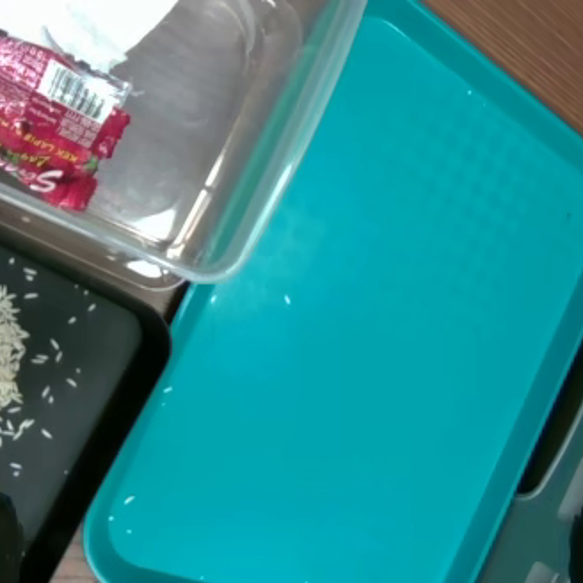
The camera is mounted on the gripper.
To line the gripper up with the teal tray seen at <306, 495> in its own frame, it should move 0.5cm right and 21.2cm down.
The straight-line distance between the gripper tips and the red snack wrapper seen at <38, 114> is 25.4cm.
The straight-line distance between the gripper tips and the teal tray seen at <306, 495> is 31.8cm.
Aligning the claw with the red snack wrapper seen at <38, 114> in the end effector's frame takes 12.4cm left and 4.1cm up.
